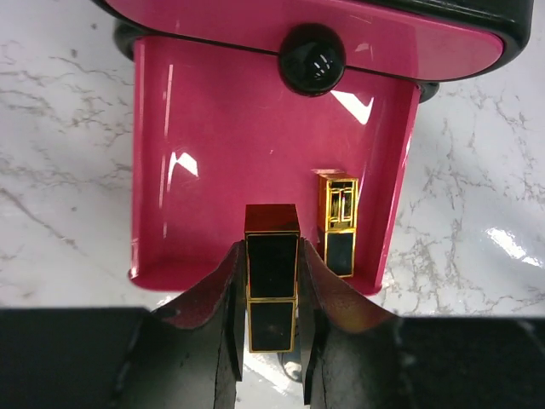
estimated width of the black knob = 2.8 centimetres
